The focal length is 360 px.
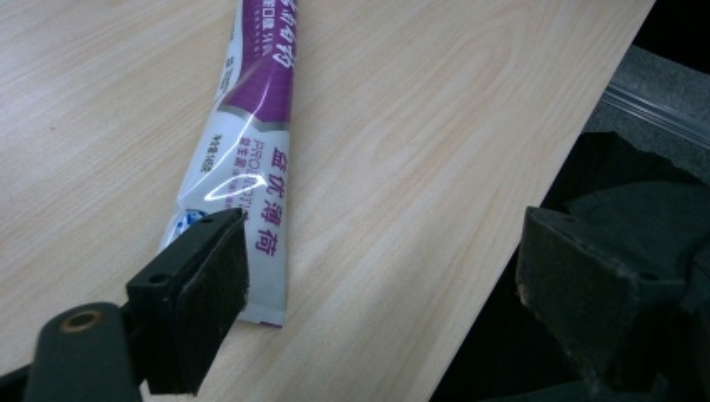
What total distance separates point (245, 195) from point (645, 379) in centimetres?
10.8

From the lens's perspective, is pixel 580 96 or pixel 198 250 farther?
pixel 580 96

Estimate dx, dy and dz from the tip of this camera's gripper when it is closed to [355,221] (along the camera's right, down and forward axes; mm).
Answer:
(-9, 1, 28)

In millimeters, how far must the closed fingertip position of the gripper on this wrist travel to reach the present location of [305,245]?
37

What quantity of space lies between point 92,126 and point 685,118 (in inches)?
63.44

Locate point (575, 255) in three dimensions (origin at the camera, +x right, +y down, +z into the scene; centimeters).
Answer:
(4.4, 1.1, 7.3)

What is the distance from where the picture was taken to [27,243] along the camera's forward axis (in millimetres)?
128

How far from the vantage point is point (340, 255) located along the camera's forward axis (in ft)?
0.440

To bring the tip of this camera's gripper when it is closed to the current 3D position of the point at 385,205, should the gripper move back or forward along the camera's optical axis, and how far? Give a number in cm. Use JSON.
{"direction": "forward", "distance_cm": 3.3}

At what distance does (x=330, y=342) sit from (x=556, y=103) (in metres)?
0.160

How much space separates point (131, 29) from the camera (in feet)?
0.626

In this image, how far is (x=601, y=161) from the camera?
304 mm

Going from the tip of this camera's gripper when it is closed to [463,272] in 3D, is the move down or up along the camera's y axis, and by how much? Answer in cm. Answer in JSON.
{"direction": "down", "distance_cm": 1.9}

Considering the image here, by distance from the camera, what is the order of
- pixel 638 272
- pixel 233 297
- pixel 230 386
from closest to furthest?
pixel 638 272, pixel 233 297, pixel 230 386

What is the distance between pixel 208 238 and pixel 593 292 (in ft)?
0.252

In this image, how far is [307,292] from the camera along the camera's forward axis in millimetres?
126

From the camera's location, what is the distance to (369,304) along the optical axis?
0.413ft

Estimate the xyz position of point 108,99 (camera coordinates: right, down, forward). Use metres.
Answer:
(-0.113, -0.046, 0.165)

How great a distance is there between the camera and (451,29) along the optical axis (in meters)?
0.208

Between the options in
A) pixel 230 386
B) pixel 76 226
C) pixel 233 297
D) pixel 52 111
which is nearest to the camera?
pixel 233 297

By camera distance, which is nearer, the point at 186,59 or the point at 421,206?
the point at 421,206

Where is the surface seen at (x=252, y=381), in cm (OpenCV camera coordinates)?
(-3.2, 5.5, 11.1)

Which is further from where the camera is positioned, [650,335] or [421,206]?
[421,206]

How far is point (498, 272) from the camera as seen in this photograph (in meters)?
0.135

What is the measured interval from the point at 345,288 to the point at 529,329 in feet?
0.412

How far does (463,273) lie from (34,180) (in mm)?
169

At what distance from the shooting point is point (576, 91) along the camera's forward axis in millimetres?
189
